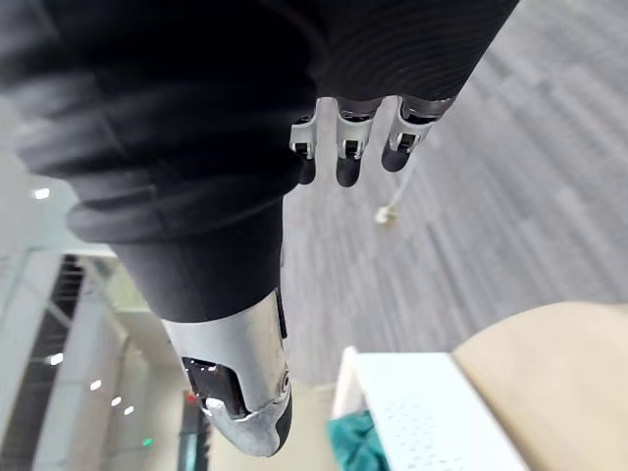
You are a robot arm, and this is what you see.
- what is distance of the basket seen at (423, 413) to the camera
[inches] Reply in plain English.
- The camera sees the basket seen at (423, 413) at a depth of 12.8 in.
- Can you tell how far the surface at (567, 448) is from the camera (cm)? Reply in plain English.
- Looking through the camera, the surface at (567, 448) is about 25.8 cm away.
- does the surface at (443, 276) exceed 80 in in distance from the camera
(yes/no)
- no
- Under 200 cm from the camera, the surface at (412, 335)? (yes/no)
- yes
